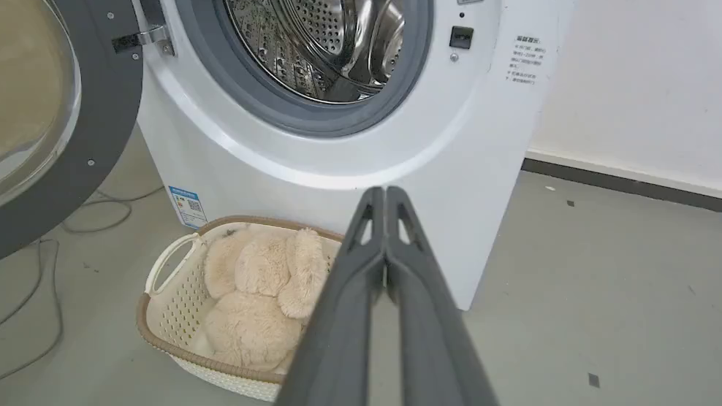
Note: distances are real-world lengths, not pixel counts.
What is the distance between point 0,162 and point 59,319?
394 mm

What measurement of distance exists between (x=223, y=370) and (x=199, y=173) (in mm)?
343

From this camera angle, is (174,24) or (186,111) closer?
(174,24)

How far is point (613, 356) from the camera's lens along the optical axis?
1.977 feet

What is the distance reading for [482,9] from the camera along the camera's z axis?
1.114 ft

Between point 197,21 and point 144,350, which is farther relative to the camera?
point 144,350

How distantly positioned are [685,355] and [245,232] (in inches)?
31.26

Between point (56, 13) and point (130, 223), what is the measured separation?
0.558 meters

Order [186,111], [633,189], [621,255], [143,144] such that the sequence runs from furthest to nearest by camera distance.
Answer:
[143,144], [633,189], [621,255], [186,111]

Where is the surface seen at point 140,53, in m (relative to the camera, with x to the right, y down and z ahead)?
(-0.299, -0.203, 0.479)

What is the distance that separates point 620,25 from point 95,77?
3.031ft

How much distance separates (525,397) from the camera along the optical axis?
55.8 centimetres

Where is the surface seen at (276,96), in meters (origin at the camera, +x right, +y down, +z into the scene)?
(-0.127, -0.162, 0.537)

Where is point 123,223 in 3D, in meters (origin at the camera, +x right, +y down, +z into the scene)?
(-0.542, 0.047, 0.836)

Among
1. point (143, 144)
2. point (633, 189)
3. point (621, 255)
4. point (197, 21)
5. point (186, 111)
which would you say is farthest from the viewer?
point (143, 144)

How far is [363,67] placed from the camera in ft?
2.703

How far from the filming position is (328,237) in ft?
1.940

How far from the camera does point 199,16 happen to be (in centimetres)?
46.8

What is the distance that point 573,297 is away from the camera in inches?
27.18

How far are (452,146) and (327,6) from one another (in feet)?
1.655

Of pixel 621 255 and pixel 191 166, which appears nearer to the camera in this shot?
pixel 191 166

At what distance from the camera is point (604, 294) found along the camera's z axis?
2.273 ft

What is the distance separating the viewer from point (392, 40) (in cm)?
75.2
